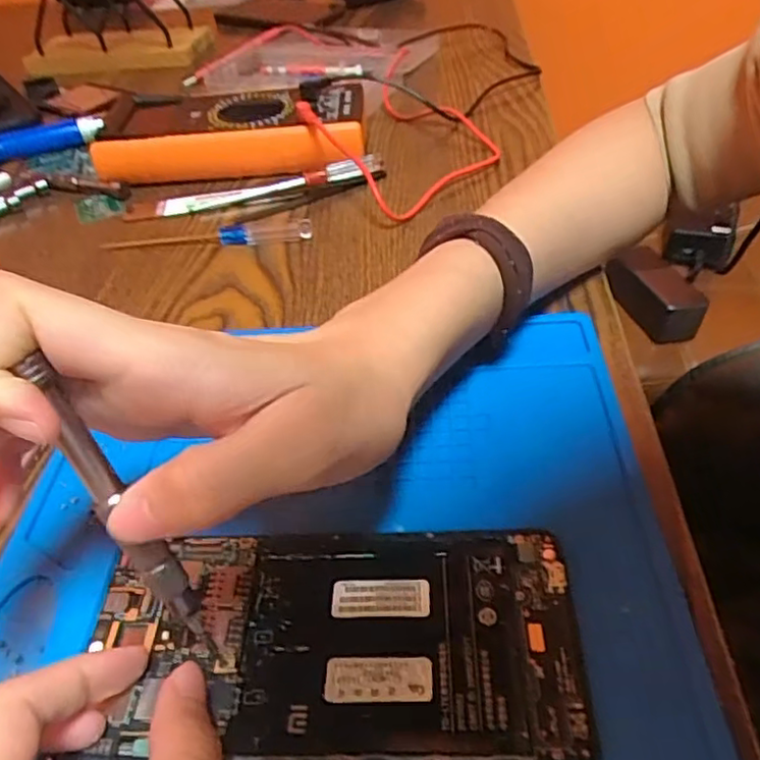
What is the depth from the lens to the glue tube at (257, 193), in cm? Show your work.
Edge pixels: (157, 213), (384, 164)
Real size across the line of sight ≈ 14.9 cm
Size in pixels = √((384 − 157)² + (213 − 164)²) = 232 px
Focal length ≈ 670 px
Distance = focal length × real size ÷ size in pixels = 670 × 14.9 ÷ 232 = 43.0 cm
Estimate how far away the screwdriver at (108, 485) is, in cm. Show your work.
Edge pixels: (21, 361), (213, 653)
Real size across the line of sight ≈ 8.9 cm
Size in pixels = √((213 − 21)² + (653 − 361)²) = 349 px
Distance = focal length × real size ÷ size in pixels = 670 × 8.9 ÷ 349 = 17.1 cm
